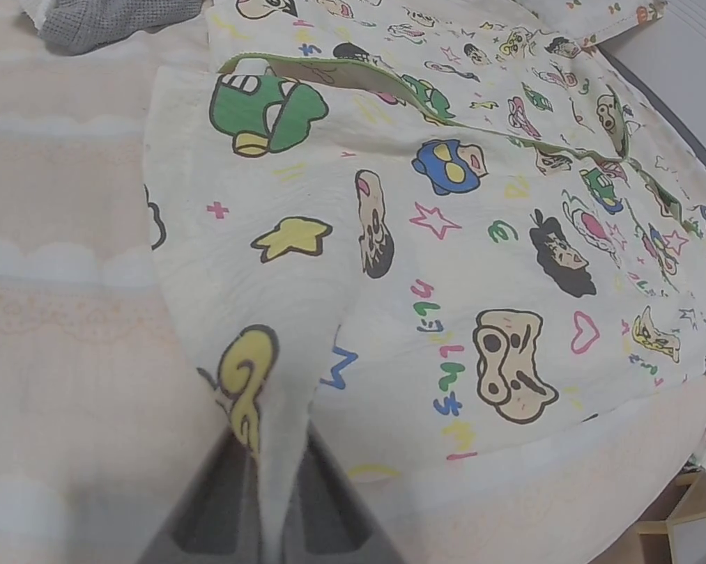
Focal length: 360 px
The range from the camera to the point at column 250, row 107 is 11.6 cm.
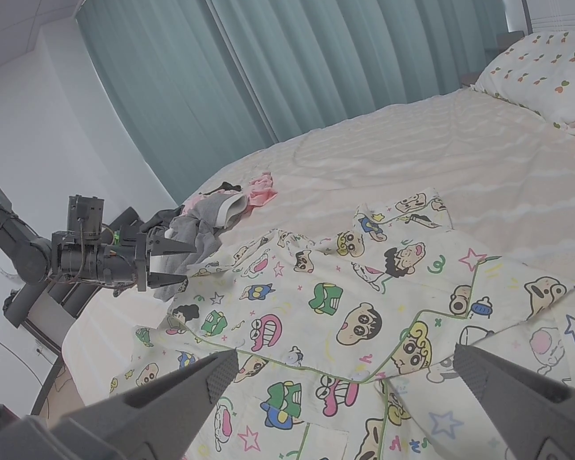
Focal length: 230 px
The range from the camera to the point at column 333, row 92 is 132.4 cm.
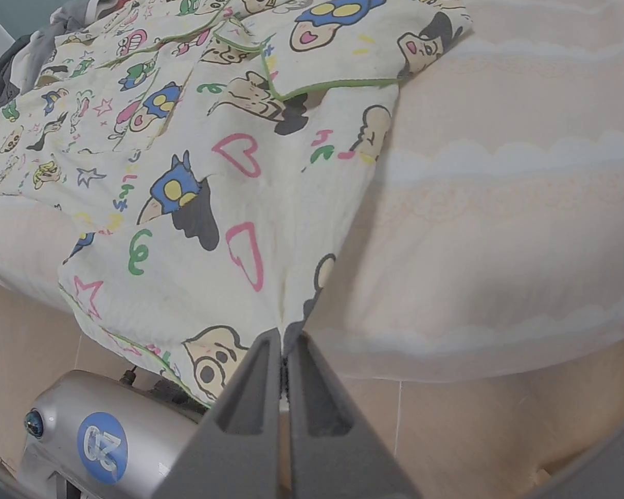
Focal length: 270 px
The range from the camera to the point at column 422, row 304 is 10.3 cm.
